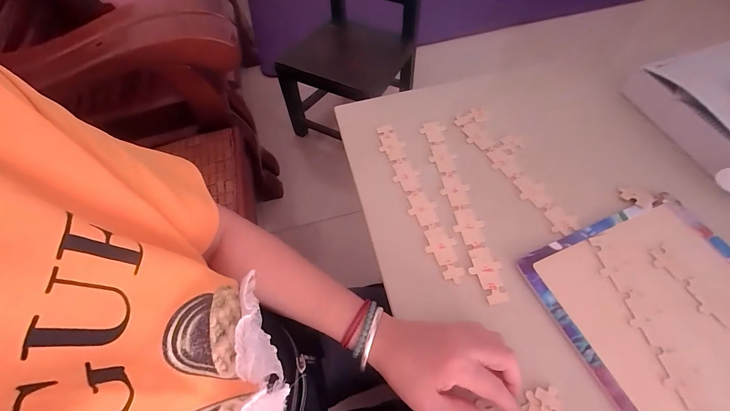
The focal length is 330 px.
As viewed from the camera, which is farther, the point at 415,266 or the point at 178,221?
the point at 415,266

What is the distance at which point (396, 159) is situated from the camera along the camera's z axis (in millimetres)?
468

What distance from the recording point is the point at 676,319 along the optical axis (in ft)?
1.093

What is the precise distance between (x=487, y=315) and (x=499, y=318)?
1.2 centimetres

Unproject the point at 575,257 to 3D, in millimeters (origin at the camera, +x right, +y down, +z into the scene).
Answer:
(237, 59, 373)

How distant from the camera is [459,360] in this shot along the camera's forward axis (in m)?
0.274

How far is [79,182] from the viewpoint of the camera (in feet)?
0.621

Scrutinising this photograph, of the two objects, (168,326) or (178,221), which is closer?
(168,326)

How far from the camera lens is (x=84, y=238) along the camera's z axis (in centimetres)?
17.5

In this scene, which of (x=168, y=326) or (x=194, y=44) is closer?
(x=168, y=326)

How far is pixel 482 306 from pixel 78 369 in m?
0.332

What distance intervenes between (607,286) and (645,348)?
0.062 m

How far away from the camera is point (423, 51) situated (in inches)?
57.19

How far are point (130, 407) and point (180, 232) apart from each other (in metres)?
0.132

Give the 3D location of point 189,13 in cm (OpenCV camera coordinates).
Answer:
(-36.0, -39.2, 67.9)

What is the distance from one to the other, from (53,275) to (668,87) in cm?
64.7

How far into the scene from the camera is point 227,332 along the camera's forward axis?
0.234 metres

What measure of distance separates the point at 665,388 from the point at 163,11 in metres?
0.994

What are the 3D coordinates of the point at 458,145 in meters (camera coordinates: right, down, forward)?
(0.133, -0.086, 0.475)

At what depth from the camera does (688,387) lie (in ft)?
0.994

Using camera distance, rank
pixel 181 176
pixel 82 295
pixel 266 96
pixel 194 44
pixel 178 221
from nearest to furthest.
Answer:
pixel 82 295, pixel 178 221, pixel 181 176, pixel 194 44, pixel 266 96

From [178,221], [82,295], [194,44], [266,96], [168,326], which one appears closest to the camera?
[82,295]

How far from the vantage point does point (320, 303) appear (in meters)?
0.322
